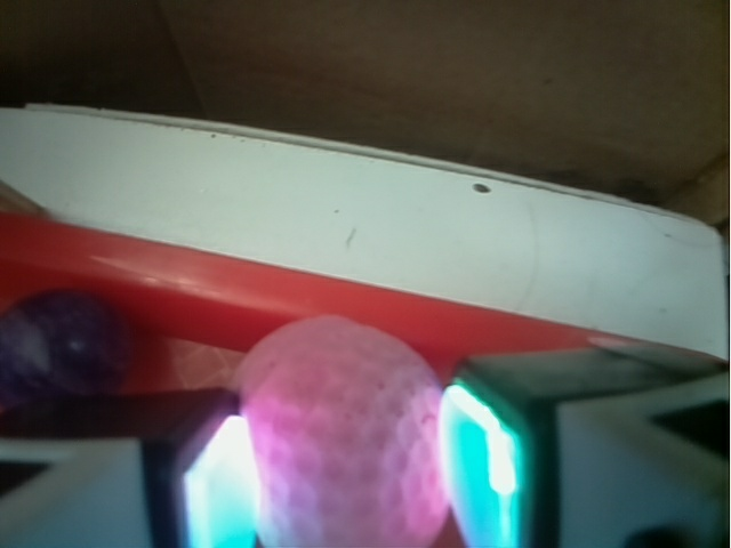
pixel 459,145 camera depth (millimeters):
102
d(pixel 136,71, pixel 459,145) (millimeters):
86
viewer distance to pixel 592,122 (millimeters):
89
